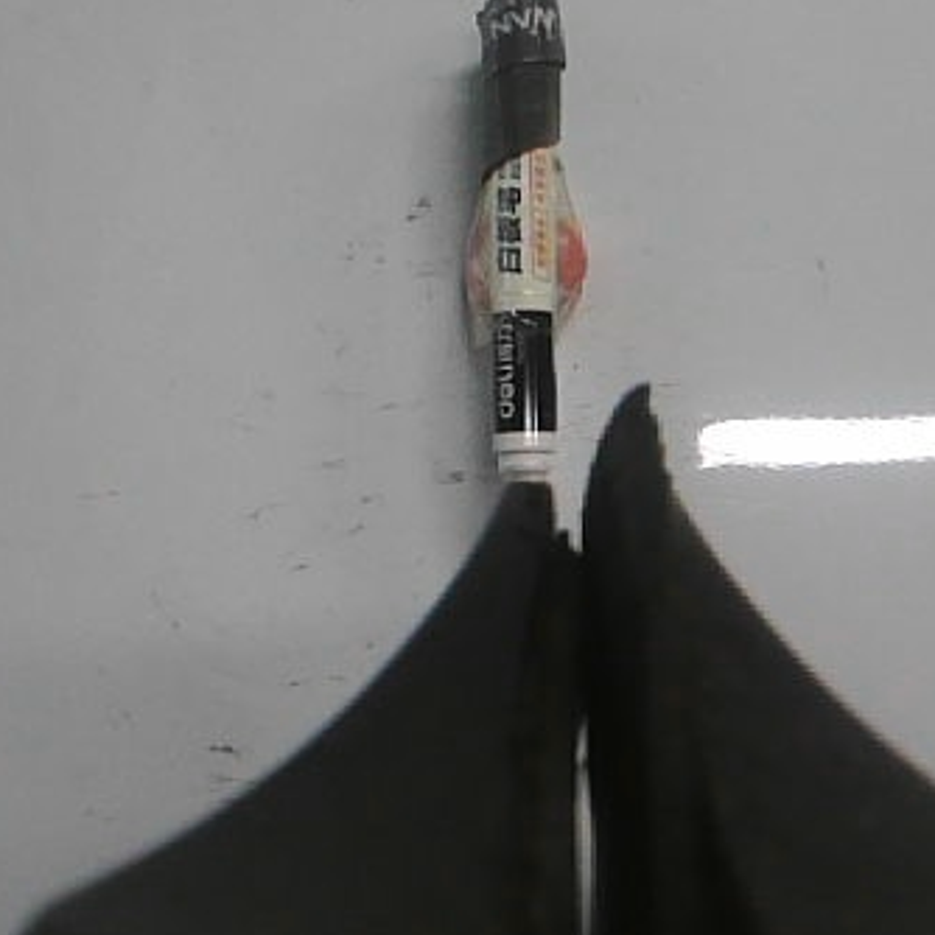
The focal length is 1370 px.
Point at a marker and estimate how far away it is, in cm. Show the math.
Position in the image: (524, 256)
Opposite edges: (474, 232), (580, 232)
Span in the image = 580 − 474 = 106 px
Actual span ≈ 2.6 cm
Distance = focal length × actual span / span in the image = 1370 × 2.6 / 106 = 33.6 cm
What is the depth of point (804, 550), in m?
0.329
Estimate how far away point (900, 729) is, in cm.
32.0
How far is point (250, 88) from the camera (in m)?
0.352
